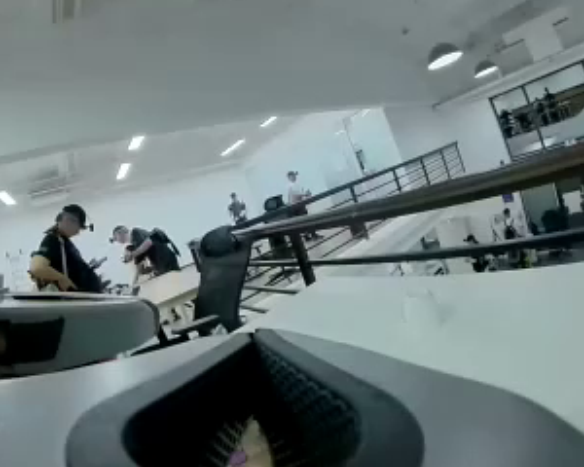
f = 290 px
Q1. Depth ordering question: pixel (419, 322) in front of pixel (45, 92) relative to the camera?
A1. yes

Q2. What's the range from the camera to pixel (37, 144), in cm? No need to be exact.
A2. ~197 centimetres

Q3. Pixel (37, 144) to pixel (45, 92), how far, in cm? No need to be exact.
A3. ~51 centimetres

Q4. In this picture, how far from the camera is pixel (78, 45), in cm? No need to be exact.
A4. ~201 centimetres

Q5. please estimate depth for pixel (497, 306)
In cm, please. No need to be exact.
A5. ~63 centimetres

